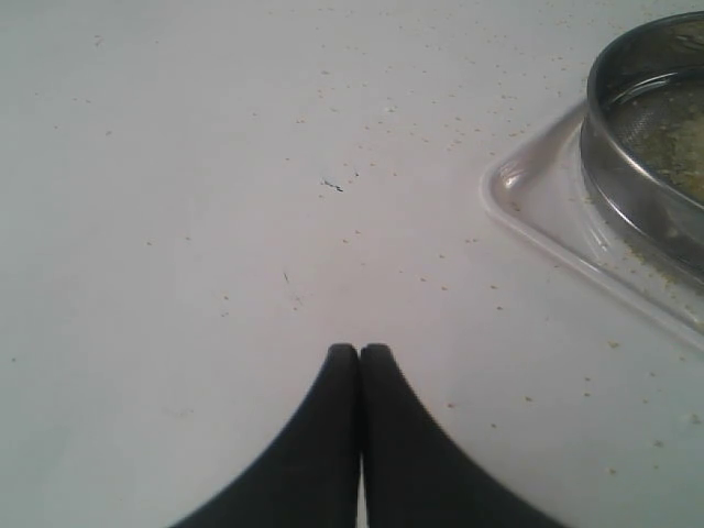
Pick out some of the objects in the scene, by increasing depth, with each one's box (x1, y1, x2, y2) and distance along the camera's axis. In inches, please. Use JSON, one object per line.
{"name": "clear plastic tray", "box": [482, 103, 704, 350], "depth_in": 12.1}
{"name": "round metal sieve", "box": [581, 12, 704, 285], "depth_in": 12.6}

